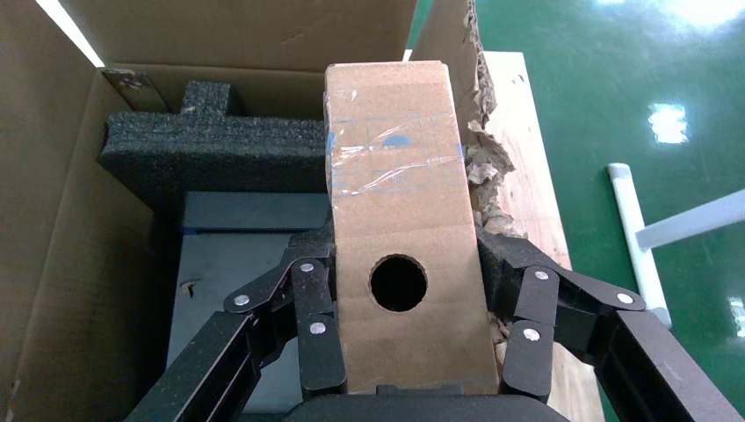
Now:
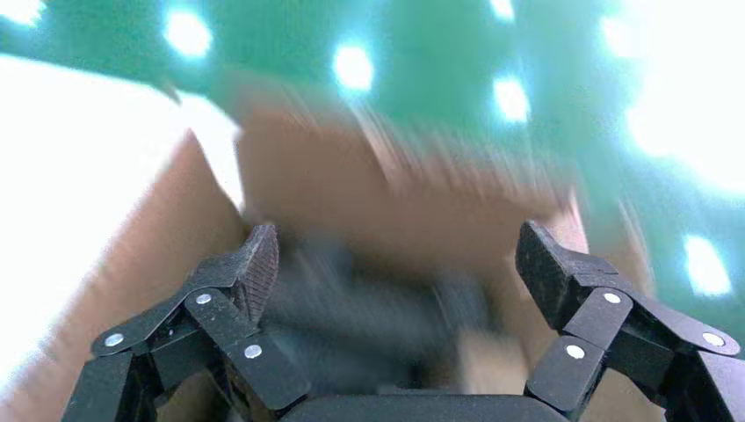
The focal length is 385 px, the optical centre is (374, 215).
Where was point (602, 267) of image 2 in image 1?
on the gripper
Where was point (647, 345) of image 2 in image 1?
on the gripper
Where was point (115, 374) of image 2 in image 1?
on the gripper
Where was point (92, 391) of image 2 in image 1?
on the gripper
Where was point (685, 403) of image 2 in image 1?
on the gripper
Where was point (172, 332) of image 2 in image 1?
on the gripper
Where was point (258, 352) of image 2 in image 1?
on the gripper
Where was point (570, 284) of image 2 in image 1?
on the gripper
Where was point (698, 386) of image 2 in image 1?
on the gripper
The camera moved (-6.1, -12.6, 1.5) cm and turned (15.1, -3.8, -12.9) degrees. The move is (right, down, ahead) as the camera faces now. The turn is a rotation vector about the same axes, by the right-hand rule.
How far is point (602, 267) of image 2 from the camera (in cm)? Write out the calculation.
In image 1: it moves with the camera, so can't triangulate
Depth ~ 11.5 cm
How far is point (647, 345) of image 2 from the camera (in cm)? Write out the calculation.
In image 1: it moves with the camera, so can't triangulate
Depth ~ 9.2 cm
